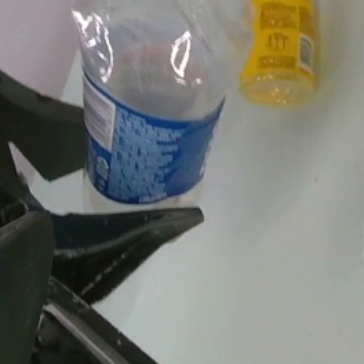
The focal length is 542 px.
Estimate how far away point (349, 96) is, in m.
0.475
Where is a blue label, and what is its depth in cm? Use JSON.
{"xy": [151, 155], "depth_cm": 22.0}
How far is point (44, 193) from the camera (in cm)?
77.5
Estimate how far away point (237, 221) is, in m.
0.529
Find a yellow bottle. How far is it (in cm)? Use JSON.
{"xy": [278, 8], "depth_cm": 47.6}
